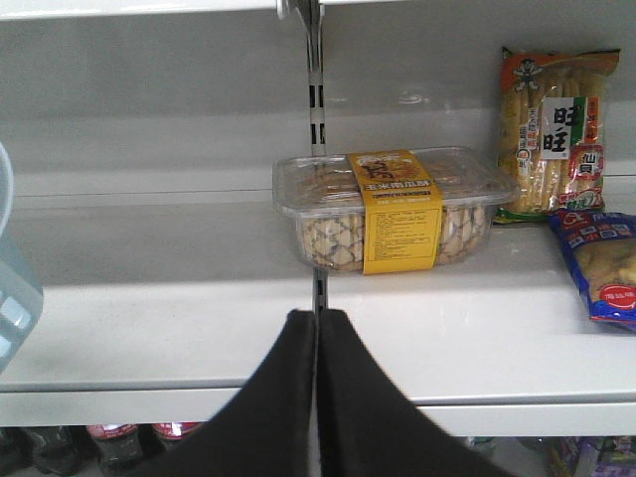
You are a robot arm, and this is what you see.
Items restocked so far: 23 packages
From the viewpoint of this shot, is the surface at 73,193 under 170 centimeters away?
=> Yes
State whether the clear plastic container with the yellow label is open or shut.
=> shut
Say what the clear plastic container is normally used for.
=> holding and displaying food
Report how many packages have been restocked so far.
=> 23 packages
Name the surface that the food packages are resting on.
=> a white shelf
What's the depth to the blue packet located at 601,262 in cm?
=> The blue packet located at 601,262 sits about 45.6 centimeters away.
